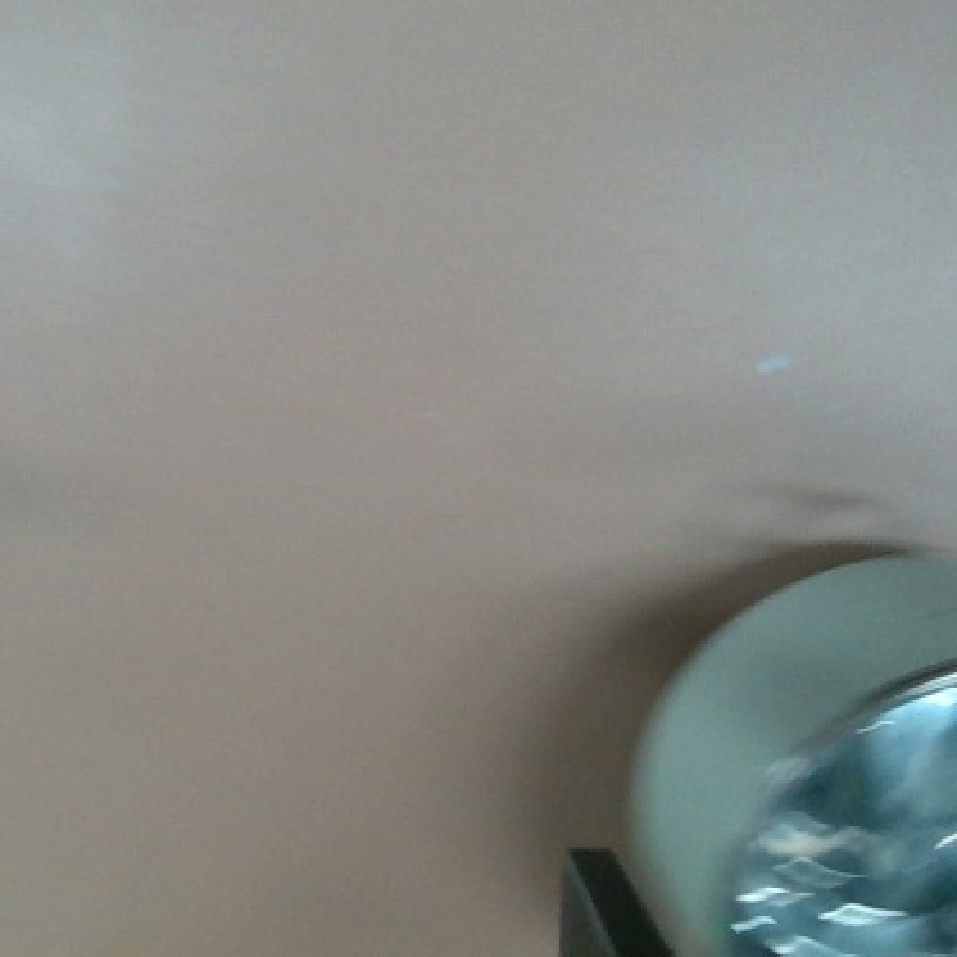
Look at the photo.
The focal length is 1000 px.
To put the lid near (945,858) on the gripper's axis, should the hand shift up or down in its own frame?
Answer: Down
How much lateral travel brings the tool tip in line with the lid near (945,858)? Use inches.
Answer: Right 10.0 inches
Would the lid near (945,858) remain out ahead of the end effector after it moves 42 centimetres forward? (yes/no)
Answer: No
